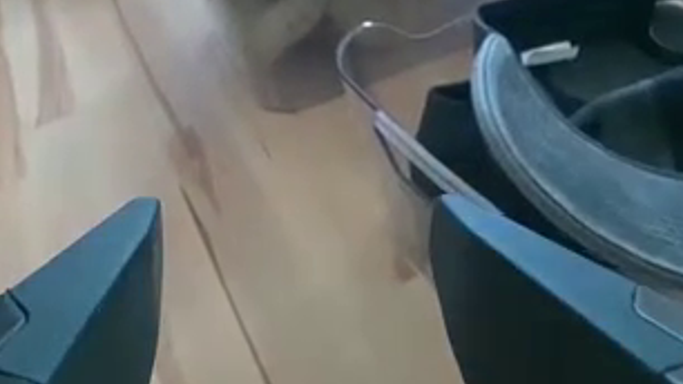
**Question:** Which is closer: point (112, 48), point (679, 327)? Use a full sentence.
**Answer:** Weighing point (112, 48) against point (679, 327) for camera distance, the nearer is point (679, 327).

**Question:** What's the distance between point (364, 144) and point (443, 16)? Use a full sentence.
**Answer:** A straight line from point (364, 144) to point (443, 16) would be 4.4 inches long.

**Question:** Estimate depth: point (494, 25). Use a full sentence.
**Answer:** Along the camera's viewing axis, point (494, 25) is 13.6 inches out.

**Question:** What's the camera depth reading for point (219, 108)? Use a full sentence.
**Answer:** The camera is separated from point (219, 108) by 18.5 inches.

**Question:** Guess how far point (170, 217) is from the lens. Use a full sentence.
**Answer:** In camera coordinates, point (170, 217) has a depth of 16.1 inches.

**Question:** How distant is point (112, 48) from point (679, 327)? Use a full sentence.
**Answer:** The actual distance between point (679, 327) and point (112, 48) is close to 20.7 inches.

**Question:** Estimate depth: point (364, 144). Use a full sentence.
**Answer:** From the viewpoint of this photo, point (364, 144) is 16.9 inches away.

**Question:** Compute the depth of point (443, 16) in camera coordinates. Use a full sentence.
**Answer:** The picture puts point (443, 16) at a depth of 18.7 inches.

